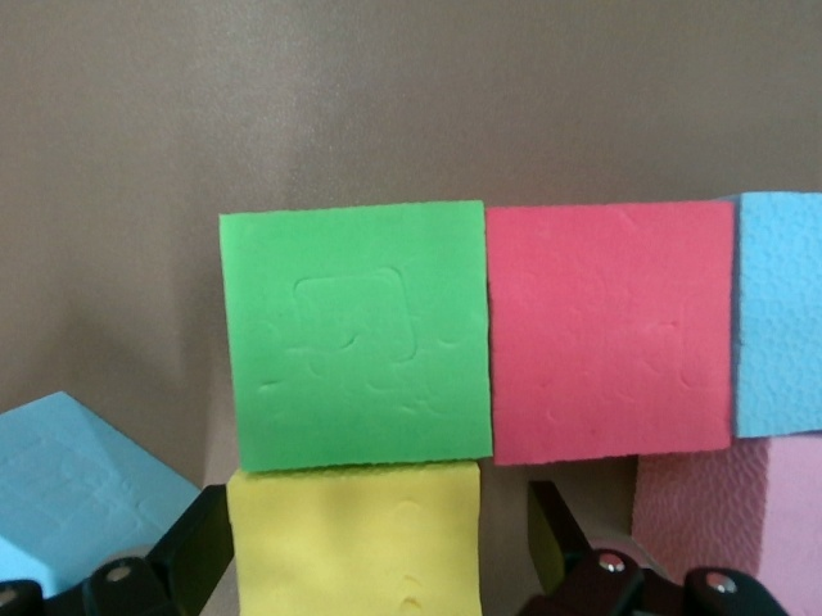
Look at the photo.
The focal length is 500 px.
Input: Would moving the blue block located at (777, 345) rightward in the camera view bring it horizontally closer to the pink block located at (612, 294)?
Output: no
Input: Suppose the wrist-camera picture is spun 180 degrees. Of the yellow block located at (369, 539) or the green block located at (357, 304), which ends up closer to the image's bottom?
Output: the green block
Input: If a divider were set up midway between the green block located at (357, 304) and the blue block located at (777, 345), which compartment would the blue block located at (777, 345) end up in, from the camera's view: right or left?
Output: right
Input: Suppose the pink block located at (612, 294) and a cup placed at the exact middle of the image trade positions. Which way does the pink block located at (612, 294) travel, right or left?
Output: left
Input: Cropping in from just one edge, from which edge, top or bottom, would the yellow block located at (369, 539) survive longer than the green block located at (357, 304)?
Output: top
